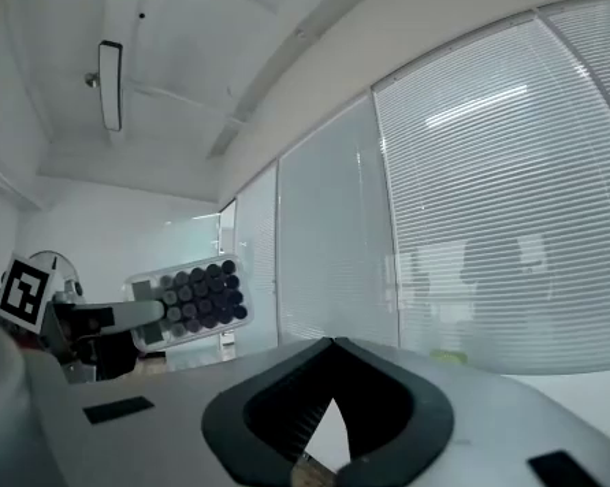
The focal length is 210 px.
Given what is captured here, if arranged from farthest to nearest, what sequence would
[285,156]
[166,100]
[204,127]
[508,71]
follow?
1. [204,127]
2. [166,100]
3. [285,156]
4. [508,71]

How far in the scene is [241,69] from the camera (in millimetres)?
1743

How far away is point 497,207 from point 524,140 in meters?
0.28

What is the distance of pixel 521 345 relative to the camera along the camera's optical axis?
43.2 cm

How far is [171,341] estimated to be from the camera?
0.707 ft

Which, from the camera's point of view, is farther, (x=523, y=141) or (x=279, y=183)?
(x=279, y=183)

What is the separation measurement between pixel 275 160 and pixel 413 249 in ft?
4.87

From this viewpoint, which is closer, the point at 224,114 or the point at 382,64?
the point at 382,64

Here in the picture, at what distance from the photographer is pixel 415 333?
2.523 ft

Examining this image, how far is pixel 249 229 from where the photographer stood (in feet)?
7.01

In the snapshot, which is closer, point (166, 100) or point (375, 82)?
point (375, 82)

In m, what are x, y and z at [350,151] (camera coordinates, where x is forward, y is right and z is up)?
(1.120, 0.258, 0.544)

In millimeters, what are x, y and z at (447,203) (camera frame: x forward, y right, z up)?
(687, 562, 158)

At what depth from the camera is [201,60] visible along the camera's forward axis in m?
1.58

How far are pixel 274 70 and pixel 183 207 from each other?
2.21 m

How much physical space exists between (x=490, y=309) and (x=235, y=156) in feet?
9.99

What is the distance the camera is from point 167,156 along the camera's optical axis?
111.55 inches

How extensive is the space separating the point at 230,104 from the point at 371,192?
224.7 cm

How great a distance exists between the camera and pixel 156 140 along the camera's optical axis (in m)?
2.57

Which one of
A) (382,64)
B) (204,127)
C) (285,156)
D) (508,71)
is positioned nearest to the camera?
(508,71)

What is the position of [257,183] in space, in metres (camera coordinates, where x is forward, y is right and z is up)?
(2.085, -0.494, 0.604)

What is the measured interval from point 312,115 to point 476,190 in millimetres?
1272

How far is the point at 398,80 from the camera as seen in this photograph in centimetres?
85.8
